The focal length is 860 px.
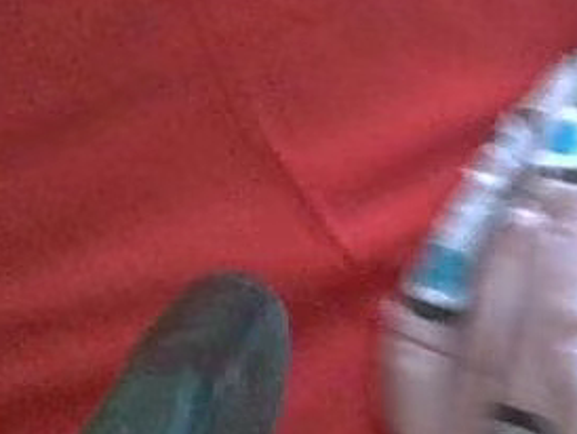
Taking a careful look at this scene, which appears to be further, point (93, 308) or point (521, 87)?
point (521, 87)

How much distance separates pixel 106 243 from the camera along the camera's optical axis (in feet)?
1.088

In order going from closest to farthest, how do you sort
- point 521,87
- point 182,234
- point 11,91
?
point 11,91 → point 182,234 → point 521,87

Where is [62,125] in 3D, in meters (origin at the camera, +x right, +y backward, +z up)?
(-0.076, -0.311, 0.031)

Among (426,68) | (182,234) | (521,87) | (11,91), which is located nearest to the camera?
(11,91)

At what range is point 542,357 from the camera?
42.3 centimetres

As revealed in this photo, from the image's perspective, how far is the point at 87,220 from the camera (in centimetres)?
32.5

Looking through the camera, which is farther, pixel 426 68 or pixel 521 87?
pixel 521 87

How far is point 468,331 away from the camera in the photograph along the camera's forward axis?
0.461 metres

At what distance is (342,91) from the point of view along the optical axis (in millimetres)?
388

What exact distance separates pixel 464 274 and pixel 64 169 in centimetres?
23.5

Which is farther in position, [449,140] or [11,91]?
[449,140]

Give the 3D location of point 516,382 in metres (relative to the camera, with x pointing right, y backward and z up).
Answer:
(0.119, -0.433, -0.087)

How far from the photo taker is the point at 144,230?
0.340m

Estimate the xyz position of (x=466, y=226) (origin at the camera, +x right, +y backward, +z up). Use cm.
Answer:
(9.9, -47.2, -0.5)

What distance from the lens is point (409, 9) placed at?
399 mm

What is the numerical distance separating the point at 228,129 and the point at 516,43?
0.200 metres

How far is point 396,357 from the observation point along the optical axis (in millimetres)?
471

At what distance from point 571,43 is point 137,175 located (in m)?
0.299

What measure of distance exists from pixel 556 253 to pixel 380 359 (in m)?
0.114

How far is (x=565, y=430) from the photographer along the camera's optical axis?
411mm

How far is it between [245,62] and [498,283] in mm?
191

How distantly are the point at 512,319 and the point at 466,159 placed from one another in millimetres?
95
